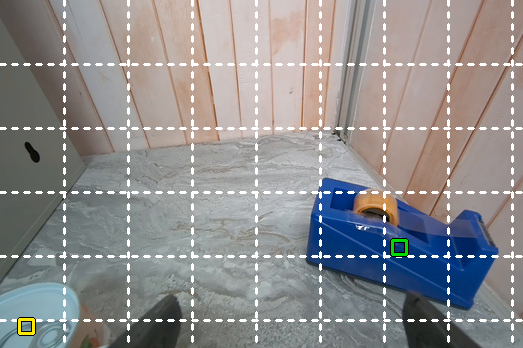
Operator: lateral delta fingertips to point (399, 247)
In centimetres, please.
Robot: 9.6 centimeters right
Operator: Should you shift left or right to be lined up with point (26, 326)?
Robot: left
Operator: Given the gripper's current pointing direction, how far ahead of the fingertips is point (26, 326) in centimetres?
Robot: ~2.1 centimeters
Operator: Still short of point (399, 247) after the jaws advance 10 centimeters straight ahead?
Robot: nope
